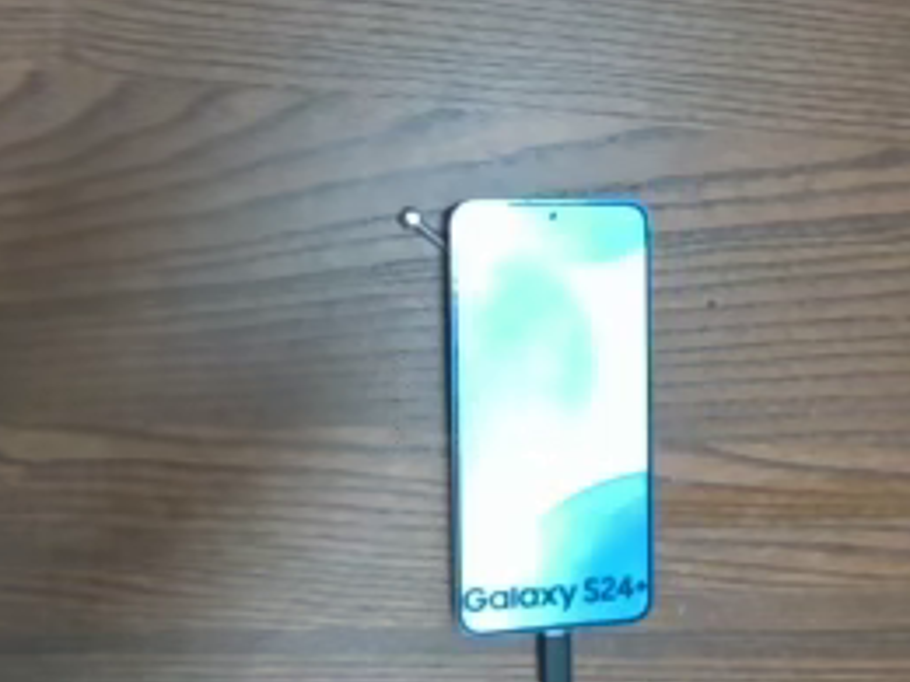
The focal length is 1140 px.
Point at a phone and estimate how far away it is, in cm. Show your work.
Location: (544, 253)
Edges: (547, 200), (552, 626)
Size in pixels = √((552 - 547)² + (626 - 200)²) = 426 px
Physical size ≈ 15.6 cm
Distance = focal length × physical size / size in pixels = 1140 × 15.6 / 426 = 41.7 cm
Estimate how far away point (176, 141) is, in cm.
39.7
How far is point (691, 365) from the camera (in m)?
0.436
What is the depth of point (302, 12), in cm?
40.4
